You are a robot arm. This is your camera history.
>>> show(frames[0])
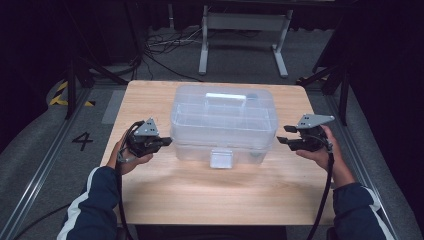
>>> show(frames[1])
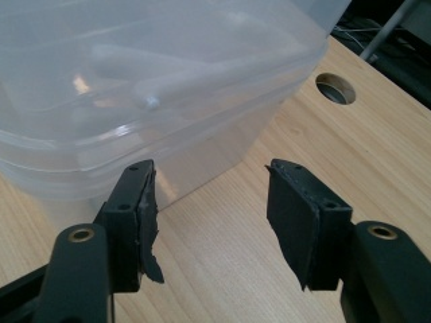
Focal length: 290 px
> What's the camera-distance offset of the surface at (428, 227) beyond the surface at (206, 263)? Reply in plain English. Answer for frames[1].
The surface at (428, 227) is 7 centimeters farther back.
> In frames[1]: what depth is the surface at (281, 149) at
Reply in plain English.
The surface at (281, 149) sits about 28 centimeters away.
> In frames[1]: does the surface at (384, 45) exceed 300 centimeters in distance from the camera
no
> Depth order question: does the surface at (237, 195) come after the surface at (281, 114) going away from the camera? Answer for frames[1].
no
